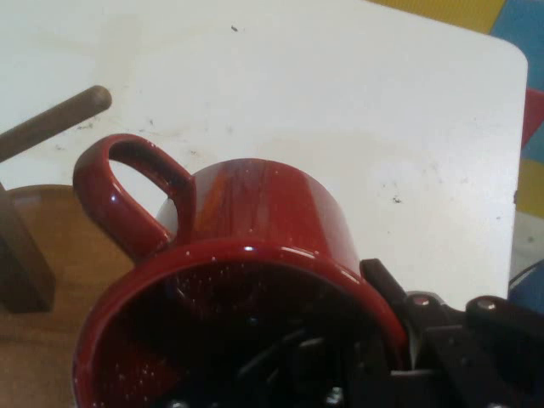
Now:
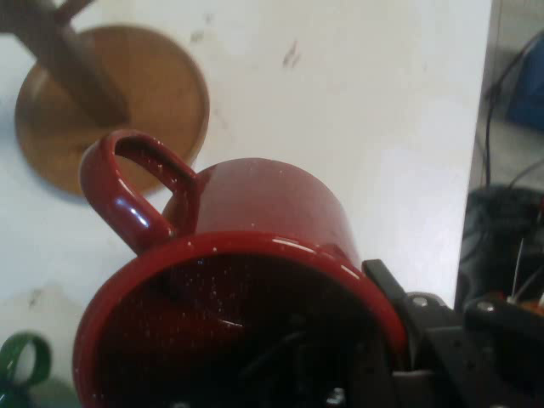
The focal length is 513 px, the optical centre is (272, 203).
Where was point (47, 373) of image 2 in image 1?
out of view
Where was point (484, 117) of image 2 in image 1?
hidden
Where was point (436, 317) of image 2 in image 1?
on the gripper
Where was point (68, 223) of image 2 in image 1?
out of view
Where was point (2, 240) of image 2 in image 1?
out of view
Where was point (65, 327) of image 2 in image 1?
out of view
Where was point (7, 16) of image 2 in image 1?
out of view
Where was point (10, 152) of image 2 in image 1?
out of view
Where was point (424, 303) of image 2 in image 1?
on the gripper
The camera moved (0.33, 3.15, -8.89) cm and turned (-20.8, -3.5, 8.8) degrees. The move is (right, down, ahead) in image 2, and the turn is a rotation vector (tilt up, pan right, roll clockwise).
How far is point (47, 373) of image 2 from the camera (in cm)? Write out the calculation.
In image 1: out of view, so can't triangulate
Depth by eye ~ 37.1 cm
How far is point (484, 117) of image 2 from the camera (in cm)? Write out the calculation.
In image 1: hidden, so can't triangulate
Depth by eye ~ 106.6 cm
